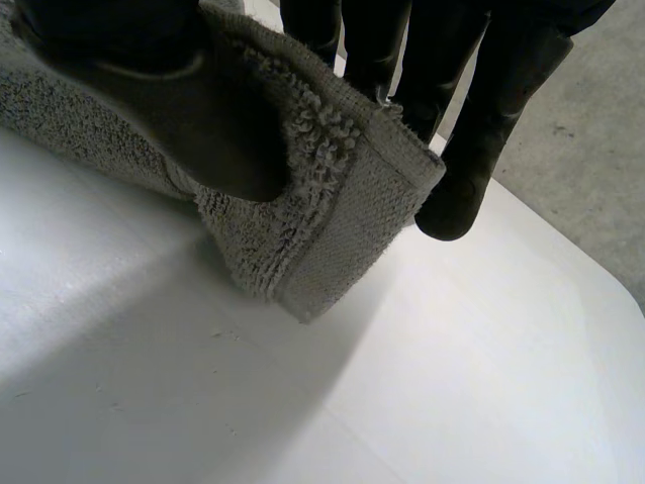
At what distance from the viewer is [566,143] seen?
0.556 metres

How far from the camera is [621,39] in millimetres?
491

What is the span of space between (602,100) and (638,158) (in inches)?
3.60

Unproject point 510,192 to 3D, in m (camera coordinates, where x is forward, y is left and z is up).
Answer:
(0.606, -0.286, 0.076)

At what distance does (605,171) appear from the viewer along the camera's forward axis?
549 mm

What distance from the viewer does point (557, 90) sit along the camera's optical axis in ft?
1.765

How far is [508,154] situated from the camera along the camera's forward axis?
1.942 ft

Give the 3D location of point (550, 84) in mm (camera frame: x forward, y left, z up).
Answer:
(538, -310, 215)

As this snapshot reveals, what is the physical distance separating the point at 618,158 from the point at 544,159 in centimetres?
8.8

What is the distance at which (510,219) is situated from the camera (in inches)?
20.12

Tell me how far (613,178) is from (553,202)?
0.256 feet

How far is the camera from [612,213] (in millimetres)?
564

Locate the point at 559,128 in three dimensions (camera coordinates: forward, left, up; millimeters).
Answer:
(553, -331, 158)

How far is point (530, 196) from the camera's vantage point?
0.602m

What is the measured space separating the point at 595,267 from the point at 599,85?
250 mm

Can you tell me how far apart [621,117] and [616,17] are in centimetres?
12.1

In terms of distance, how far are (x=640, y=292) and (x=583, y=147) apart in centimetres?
23.5

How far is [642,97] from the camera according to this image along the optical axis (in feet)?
1.650
